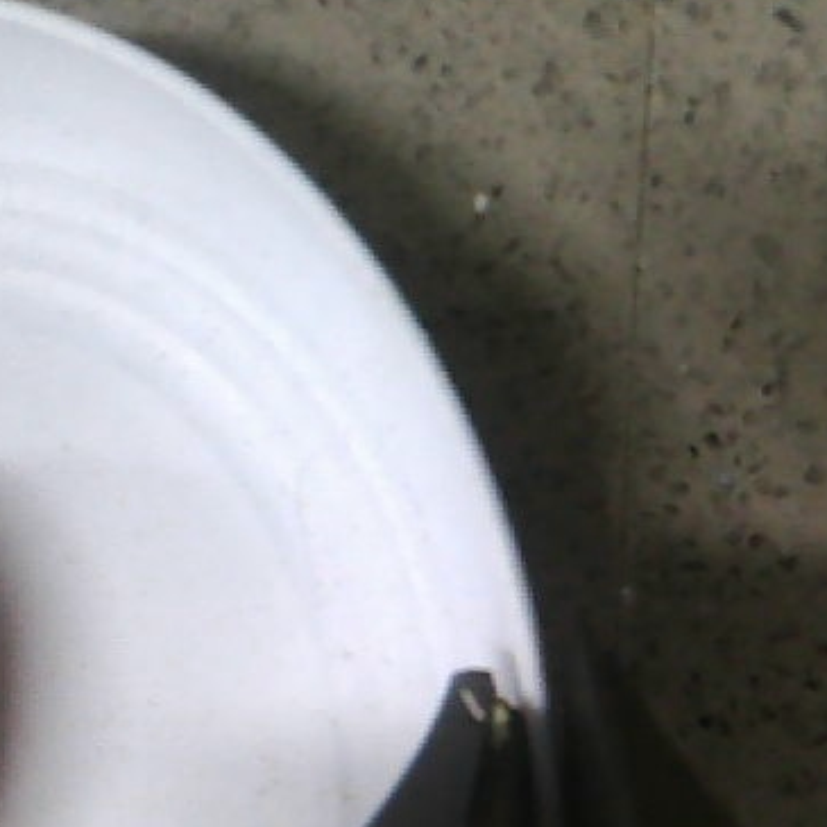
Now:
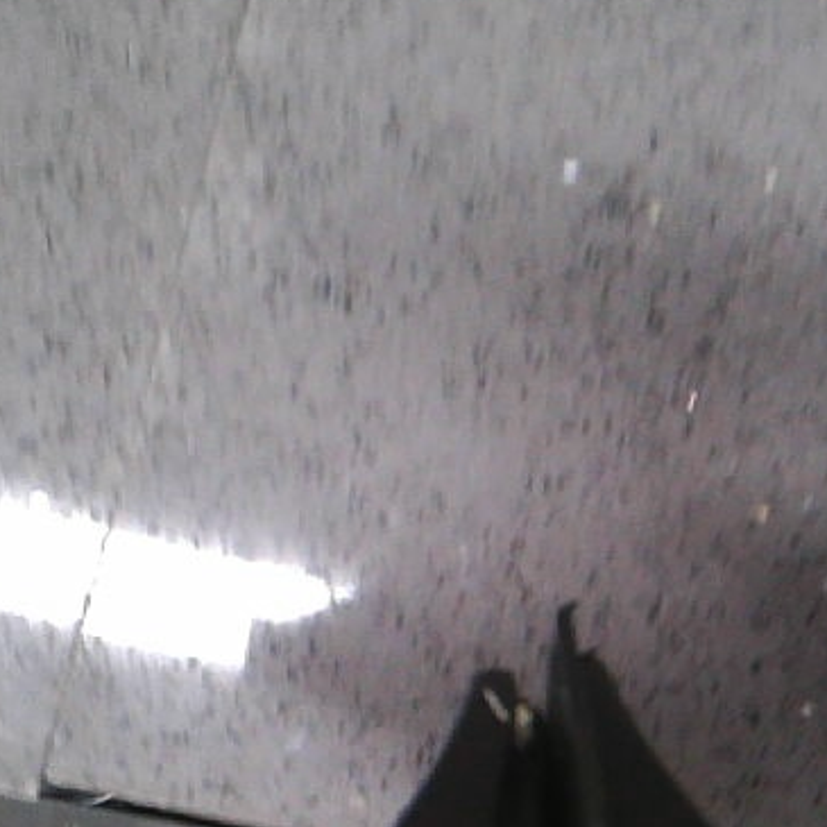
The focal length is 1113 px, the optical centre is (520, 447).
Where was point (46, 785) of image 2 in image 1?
out of view
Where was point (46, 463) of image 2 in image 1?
out of view
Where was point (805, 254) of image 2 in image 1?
out of view
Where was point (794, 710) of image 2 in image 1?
out of view
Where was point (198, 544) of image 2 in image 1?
out of view
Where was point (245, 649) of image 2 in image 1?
out of view
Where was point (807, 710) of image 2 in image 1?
out of view
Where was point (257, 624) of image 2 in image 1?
out of view
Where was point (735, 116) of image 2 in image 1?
out of view
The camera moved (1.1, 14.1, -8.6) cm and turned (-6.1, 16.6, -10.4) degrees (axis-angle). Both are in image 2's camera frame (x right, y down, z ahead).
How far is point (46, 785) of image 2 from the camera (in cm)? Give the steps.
In image 1: out of view, so can't triangulate
Estimated depth ≈ 22.3 cm
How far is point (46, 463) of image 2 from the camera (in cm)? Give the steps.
In image 1: out of view, so can't triangulate
Estimated depth ≈ 22.4 cm
